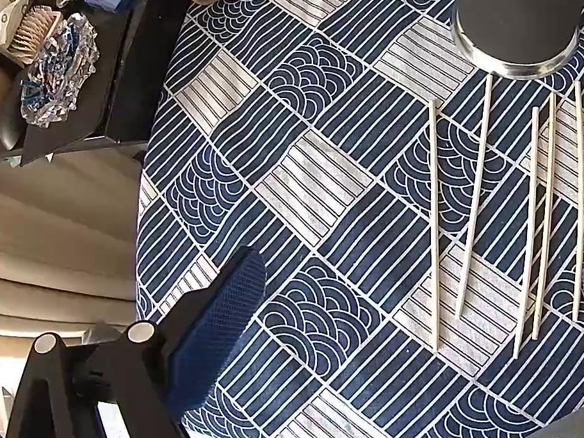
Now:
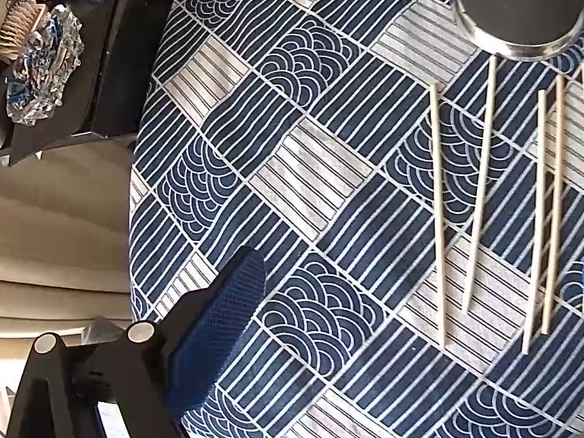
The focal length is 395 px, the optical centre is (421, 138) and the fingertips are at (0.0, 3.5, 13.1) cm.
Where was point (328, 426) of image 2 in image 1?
[323, 426]
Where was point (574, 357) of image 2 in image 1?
[564, 363]
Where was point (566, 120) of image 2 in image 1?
[558, 136]
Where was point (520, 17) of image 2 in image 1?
[514, 36]
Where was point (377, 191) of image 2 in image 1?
[376, 200]
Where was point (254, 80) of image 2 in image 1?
[262, 93]
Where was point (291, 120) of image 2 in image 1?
[296, 132]
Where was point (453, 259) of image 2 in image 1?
[447, 266]
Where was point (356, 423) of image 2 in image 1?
[351, 423]
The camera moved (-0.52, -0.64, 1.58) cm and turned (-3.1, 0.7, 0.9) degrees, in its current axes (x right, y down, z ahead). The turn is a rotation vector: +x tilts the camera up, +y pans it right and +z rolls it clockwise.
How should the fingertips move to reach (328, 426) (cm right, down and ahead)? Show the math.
Match in image 1: (323, 426)
Lens distortion: large, but it mostly cancels out here
Corrected for the turn = (323, 426) rotated by (3.1, -0.7, -0.9) degrees = (326, 397)
Parallax in y = 397 - 426 = -29 px
Pixels from centre = 397 - 138 = 259 px
Depth = (focal length · move down - pixels from centre · move ahead) / parallax = (395 · (-0.64) - 259 · 1.58) / (-29) = (-252.8 - 409.22) / (-29) = -662.02 / (-29) = 22.8 cm
Right of the camera ≈ -6.8 cm
Down from the camera ≈ 21.3 cm
Offset = (right, down, depth) - fingertips = (-6.8, 21.3, 22.8) - (0.0, 3.5, 13.1) = (-6.8, 17.8, 9.7) cm
Is that point where the fingertips would close? no
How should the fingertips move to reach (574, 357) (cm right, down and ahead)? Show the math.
Match in image 1: (564, 363)
Lens distortion: large, but it mostly cancels out here
Corrected for the turn = (564, 363) rotated by (3.1, -0.7, -0.9) degrees = (558, 332)
Parallax in y = 332 - 357 = -25 px
Pixels from centre = 332 - 138 = 194 px
Depth = (focal length · move down - pixels from centre · move ahead) / parallax = (395 · (-0.64) - 194 · 1.58) / (-25) = (-252.8 - 306.52) / (-25) = -559.32 / (-25) = 22.4 cm
Right of the camera ≈ 10.4 cm
Down from the camera ≈ 14.9 cm
Offset = (right, down, depth) - fingertips = (10.4, 14.9, 22.4) - (0.0, 3.5, 13.1) = (10.4, 11.4, 9.3) cm
Is that point where the fingertips would close? no
